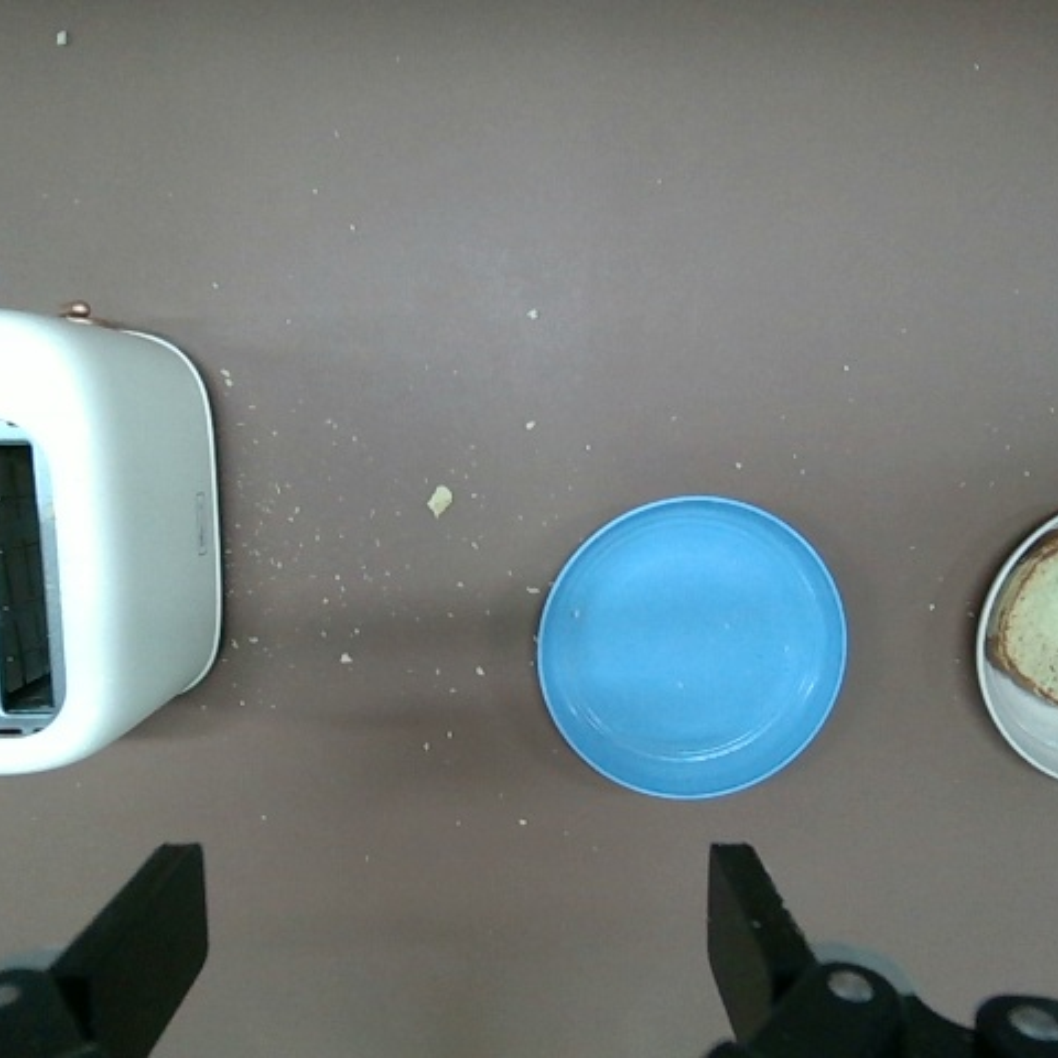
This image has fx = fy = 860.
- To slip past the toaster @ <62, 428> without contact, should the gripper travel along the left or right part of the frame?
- right
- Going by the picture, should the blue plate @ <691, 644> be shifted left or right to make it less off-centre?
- left
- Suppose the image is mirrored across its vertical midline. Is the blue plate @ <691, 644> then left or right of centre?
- left
